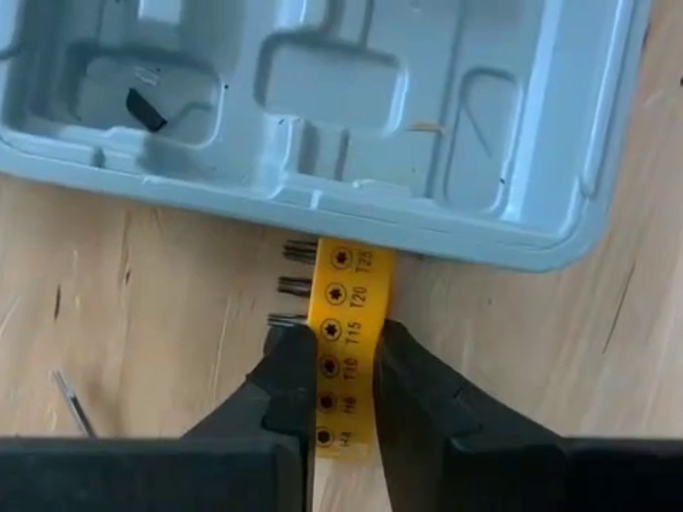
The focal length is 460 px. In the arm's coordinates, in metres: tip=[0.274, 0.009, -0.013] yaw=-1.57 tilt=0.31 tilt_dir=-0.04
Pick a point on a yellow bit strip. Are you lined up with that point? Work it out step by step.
Yellow bit strip: pixel (345, 354)
Going straight down, the gripper lands at: (339, 341)
Error right in the image ≈ 0.000 m
Error up in the image ≈ 0.000 m
Image right, in the arm's axes = (cos(yaw), sin(yaw)) = (cos(-1.57), sin(-1.57)) = (0.001, -1.000)
Image up, in the arm's axes = (-sin(yaw), cos(yaw)) = (1.000, 0.001)
Move = error right × image right + error up × image up = 0.000 × (0.001, -1.000) + 0.000 × (1.000, 0.001) = (0.000, 0.000) m
Goal = tip + move = (0.274, 0.009) + (0.000, 0.000) = (0.274, 0.009) m
Distance to move = √(0.000² + 0.000²) = 0.000 m
Lined up (within 0.02 m)? 0.000 < 0.02, so yes
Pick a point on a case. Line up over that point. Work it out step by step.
Case: pixel (308, 115)
Going straight down, the gripper lands at: (339, 341)
Error right in the image ≈ -0.008 m
Error up in the image ≈ 0.051 m
Image right, in the arm's axes = (cos(yaw), sin(yaw)) = (cos(-1.57), sin(-1.57)) = (0.001, -1.000)
Image up, in the arm's axes = (-sin(yaw), cos(yaw)) = (1.000, 0.001)
Move = error right × image right + error up × image up = -0.008 × (0.001, -1.000) + 0.051 × (1.000, 0.001) = (0.051, 0.008) m
Goal = tip + move = (0.274, 0.009) + (0.051, 0.008) = (0.325, 0.017) m
Distance to move = √(0.051² + 0.008²) = 0.052 m
Lined up before the move (within 0.02 m)? 0.052 ≥ 0.02, so no
